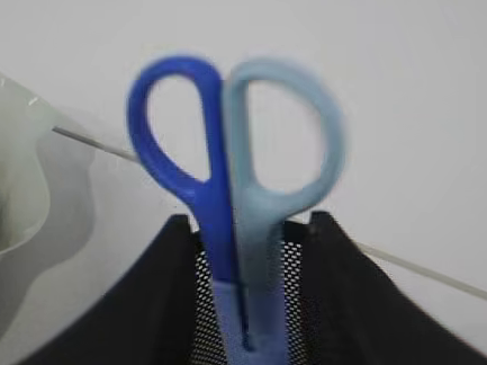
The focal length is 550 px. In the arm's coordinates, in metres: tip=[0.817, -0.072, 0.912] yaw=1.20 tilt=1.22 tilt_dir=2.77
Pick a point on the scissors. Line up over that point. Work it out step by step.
Scissors: at (232, 157)
Where the gripper would land: (245, 229)
Offset right in the picture ≈ -0.003 m
Offset up in the picture ≈ 0.001 m
Picture right, in the arm's axes = (cos(yaw), sin(yaw)) = (cos(1.20), sin(1.20)) = (0.362, 0.932)
Picture up, in the arm's axes = (-sin(yaw), cos(yaw)) = (-0.932, 0.362)
Move = offset right * picture right + offset up * picture up = -0.003 * (0.362, 0.932) + 0.001 * (-0.932, 0.362) = (-0.002, -0.002) m
Target = tip + move = (0.817, -0.072) + (-0.002, -0.002) = (0.815, -0.074) m
Distance to move = sqrt((-0.002)^2 + (-0.002)^2) = 0.003 m
Lined up to begin with (within 0.02 m)? 0.003 < 0.02, so yes
